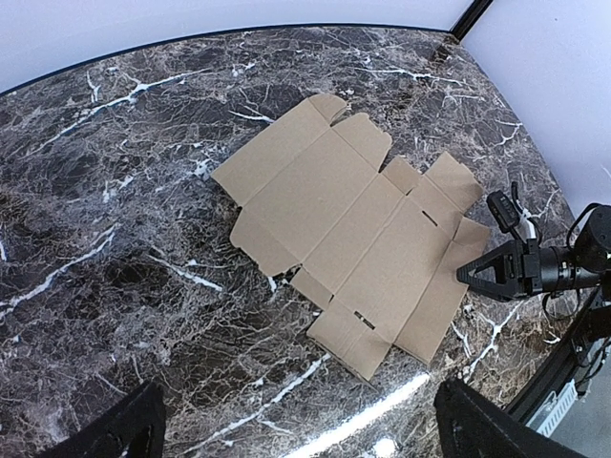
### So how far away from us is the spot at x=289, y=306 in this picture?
~33.8 cm

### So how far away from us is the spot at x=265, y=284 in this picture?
~34.0 cm

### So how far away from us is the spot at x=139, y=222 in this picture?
~32.6 cm

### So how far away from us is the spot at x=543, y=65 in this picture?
~56.0 cm

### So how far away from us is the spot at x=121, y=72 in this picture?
~38.6 cm

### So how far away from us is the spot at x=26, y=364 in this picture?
~23.9 cm

